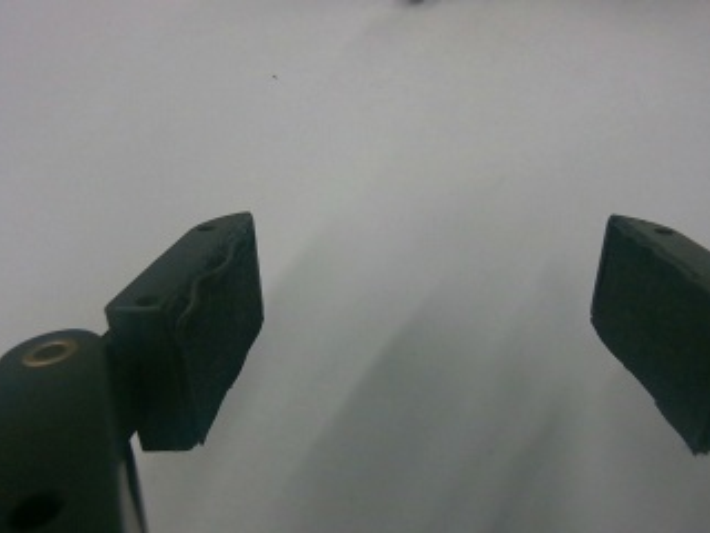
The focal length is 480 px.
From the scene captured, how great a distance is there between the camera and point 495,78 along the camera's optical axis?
6.65 inches

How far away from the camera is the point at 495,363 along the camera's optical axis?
0.12 meters

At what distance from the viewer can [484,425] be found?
0.369 feet

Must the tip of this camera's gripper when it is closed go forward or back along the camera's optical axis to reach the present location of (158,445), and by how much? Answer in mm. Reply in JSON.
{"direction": "back", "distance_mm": 28}

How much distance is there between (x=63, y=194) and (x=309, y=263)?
0.347 feet

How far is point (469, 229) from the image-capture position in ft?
0.46

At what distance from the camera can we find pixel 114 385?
6.9cm

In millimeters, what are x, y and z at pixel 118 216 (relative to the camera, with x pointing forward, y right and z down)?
(175, -82, -17)

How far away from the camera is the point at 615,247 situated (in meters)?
0.09

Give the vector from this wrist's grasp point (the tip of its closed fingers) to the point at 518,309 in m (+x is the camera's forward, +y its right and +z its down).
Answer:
(0.018, 0.029, 0.016)

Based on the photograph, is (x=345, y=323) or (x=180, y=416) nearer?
(x=180, y=416)

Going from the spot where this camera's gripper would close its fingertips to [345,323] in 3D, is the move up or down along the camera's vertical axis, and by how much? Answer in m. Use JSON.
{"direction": "down", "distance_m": 0.020}

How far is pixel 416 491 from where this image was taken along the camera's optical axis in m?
0.11

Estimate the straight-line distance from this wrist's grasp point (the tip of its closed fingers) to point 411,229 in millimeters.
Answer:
39

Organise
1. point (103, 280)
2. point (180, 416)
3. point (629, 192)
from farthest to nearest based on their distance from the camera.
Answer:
point (103, 280) > point (629, 192) > point (180, 416)

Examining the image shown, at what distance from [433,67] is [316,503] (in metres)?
0.15

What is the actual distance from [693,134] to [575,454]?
0.10 metres

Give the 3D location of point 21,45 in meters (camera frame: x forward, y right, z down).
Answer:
(0.250, -0.163, -0.108)

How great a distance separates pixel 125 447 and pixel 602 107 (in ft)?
0.53

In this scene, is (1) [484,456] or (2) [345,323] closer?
(1) [484,456]

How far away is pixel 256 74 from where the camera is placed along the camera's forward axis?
0.20 meters

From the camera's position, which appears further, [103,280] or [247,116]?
[247,116]

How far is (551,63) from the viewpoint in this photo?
0.17m

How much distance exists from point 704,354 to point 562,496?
49mm

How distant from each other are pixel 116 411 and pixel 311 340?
7.4 cm

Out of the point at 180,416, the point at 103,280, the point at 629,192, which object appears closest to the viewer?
the point at 180,416

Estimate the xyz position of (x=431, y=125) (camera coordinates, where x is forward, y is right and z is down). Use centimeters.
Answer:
(16.5, 2.7, -4.9)
